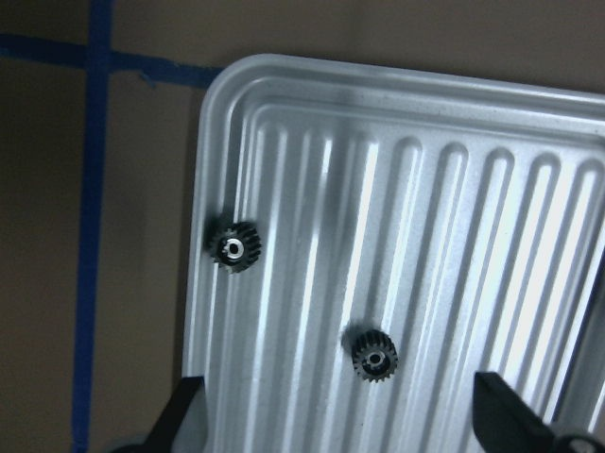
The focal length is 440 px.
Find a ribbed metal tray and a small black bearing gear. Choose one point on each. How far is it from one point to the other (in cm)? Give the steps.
Ribbed metal tray: pixel (425, 207), depth ≈ 20.0 cm
Small black bearing gear: pixel (374, 354), depth ≈ 21.2 cm
Offset in the image plane ≈ 7.4 cm
Depth offset = 21.2 - 20.0 = 1.2 cm
Distance = √(offset in the image plane² + depth offset²) = √(7.4² + 1.2²) = 7.5 cm
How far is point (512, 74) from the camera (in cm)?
18.8
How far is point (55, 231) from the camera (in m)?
0.211
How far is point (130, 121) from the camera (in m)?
0.197
